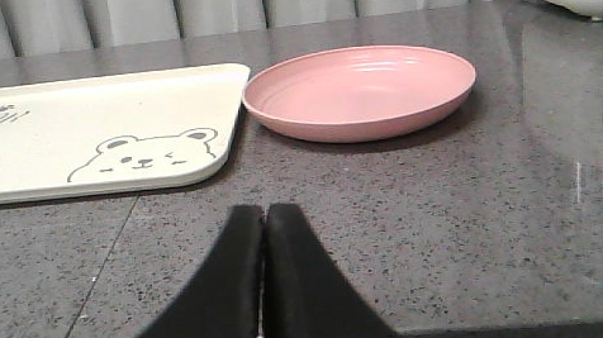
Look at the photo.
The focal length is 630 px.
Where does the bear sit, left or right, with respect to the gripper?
left
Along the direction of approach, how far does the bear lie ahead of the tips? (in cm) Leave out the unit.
36.0
